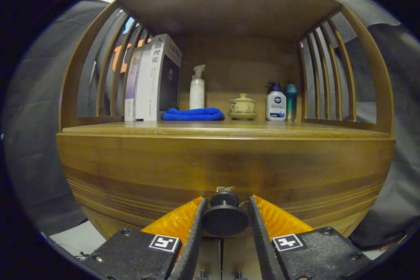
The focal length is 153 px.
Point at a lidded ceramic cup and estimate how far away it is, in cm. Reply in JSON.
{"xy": [242, 106], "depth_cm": 45.6}
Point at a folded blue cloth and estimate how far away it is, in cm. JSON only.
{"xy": [193, 114], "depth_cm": 38.6}
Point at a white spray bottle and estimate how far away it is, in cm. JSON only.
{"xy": [197, 88], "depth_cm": 46.5}
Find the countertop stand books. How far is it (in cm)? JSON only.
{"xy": [154, 79], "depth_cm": 33.4}
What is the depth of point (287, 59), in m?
0.49
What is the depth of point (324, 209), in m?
0.15
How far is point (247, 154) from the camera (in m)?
0.15
